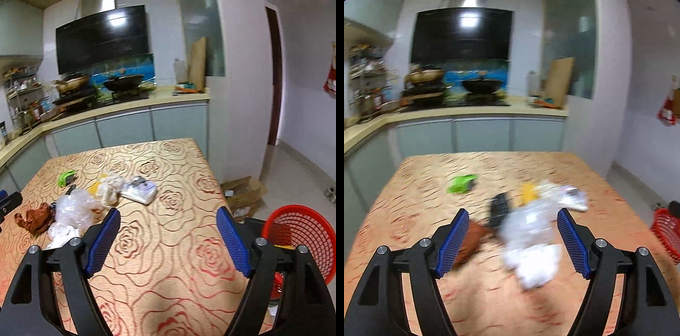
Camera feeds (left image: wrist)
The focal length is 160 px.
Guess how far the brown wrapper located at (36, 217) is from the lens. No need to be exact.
0.24 m.

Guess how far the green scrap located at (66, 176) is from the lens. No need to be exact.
0.40 m.

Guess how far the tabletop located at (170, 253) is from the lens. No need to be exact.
0.22 m.

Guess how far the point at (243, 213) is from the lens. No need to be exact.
0.96 m.

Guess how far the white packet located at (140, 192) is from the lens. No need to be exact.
0.32 m.

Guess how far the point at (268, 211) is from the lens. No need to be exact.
1.02 m.

